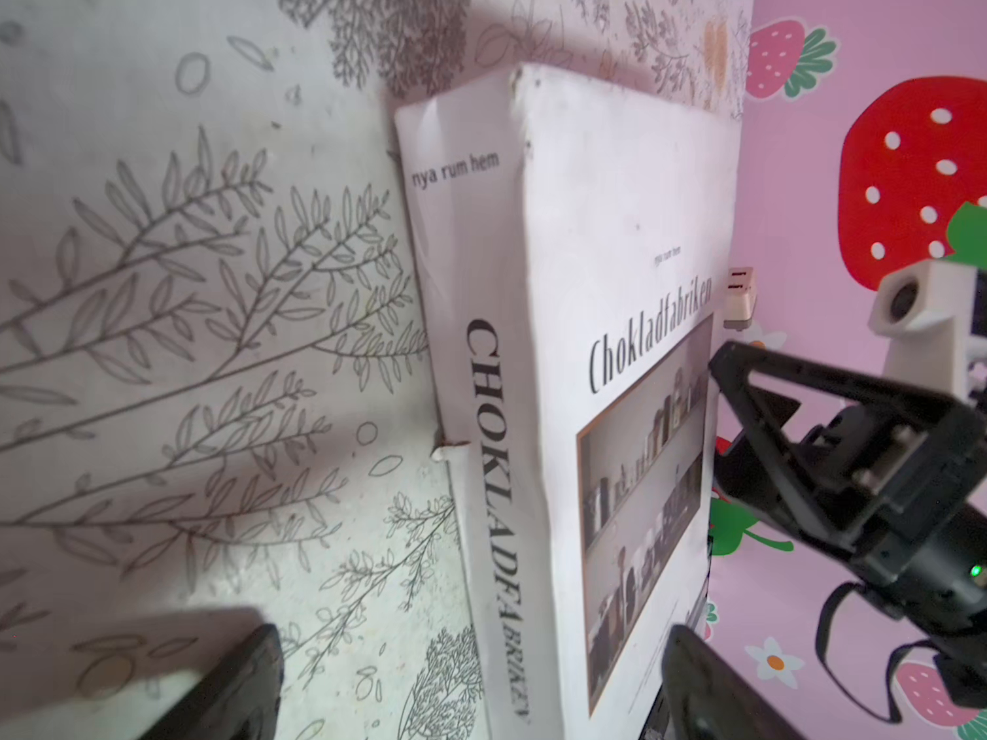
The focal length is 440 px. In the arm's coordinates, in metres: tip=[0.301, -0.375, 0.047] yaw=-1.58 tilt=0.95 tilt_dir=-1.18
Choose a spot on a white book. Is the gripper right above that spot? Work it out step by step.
White book: at (573, 182)
Where the gripper would land: (361, 591)
Error right in the picture ≈ 0.030 m
Error up in the picture ≈ 0.095 m
Picture right, in the arm's axes = (cos(yaw), sin(yaw)) = (cos(-1.58), sin(-1.58)) = (-0.009, -1.000)
Picture up, in the arm's axes = (-sin(yaw), cos(yaw)) = (1.000, -0.009)
Move = error right × picture right + error up × picture up = 0.030 × (-0.009, -1.000) + 0.095 × (1.000, -0.009) = (0.095, -0.031) m
Goal = tip + move = (0.301, -0.375) + (0.095, -0.031) = (0.396, -0.406) m
Length of the move = √(0.095² + (-0.031)²) = 0.100 m
Lined up (within 0.02 m)? 0.100 ≥ 0.02, so no
